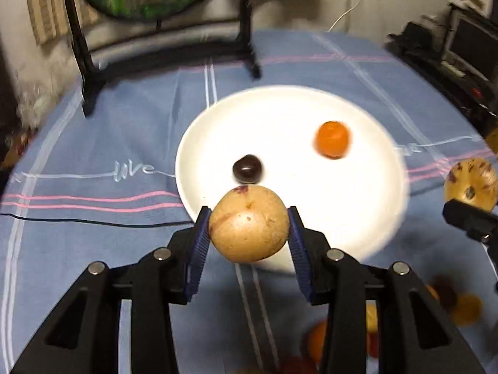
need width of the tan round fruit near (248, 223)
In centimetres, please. 3.8 cm.
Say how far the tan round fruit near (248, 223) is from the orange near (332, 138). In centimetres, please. 18.5 cm.
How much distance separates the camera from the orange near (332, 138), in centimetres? 24.8 cm.
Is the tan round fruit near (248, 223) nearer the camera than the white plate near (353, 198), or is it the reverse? The tan round fruit.
